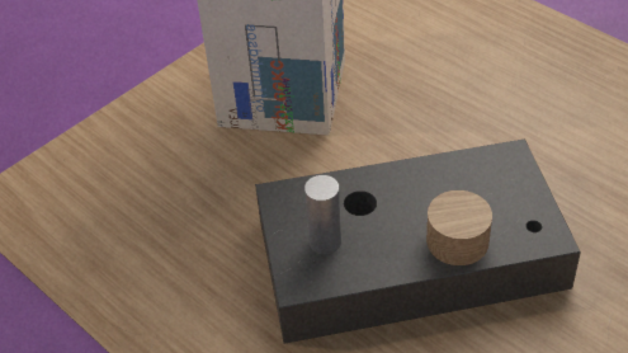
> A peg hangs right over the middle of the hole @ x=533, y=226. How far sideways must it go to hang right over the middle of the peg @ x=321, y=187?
Roughly 12 cm
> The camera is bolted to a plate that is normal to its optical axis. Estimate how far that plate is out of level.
Roughly 43°
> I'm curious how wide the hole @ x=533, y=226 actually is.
Roughly 1 cm
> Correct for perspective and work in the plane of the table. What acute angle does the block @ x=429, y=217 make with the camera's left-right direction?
Roughly 10°
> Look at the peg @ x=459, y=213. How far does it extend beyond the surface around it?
Roughly 2 cm
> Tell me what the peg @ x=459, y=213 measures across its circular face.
Roughly 4 cm
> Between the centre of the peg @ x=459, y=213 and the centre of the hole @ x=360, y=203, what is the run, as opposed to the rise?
Roughly 6 cm
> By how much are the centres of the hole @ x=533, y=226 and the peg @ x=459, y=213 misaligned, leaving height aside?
Roughly 5 cm
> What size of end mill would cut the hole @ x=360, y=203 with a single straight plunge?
Roughly 2 cm
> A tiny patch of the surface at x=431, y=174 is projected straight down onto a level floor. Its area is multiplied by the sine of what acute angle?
Roughly 90°
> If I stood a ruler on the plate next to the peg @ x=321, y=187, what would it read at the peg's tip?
Roughly 5 cm
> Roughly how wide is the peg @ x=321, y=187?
Roughly 2 cm
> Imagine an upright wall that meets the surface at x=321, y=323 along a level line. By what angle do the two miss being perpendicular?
Roughly 90°
